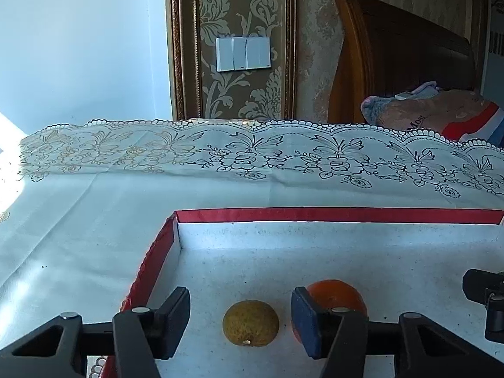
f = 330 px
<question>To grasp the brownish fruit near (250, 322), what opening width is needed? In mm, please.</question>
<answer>Probably around 31 mm.</answer>
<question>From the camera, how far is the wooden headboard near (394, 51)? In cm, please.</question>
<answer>The wooden headboard near (394, 51) sits about 111.6 cm away.</answer>
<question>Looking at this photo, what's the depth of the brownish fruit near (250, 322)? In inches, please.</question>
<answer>6.8 in from the camera.</answer>
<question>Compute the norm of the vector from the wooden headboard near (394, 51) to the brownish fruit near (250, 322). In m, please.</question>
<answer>I get 1.345 m.</answer>
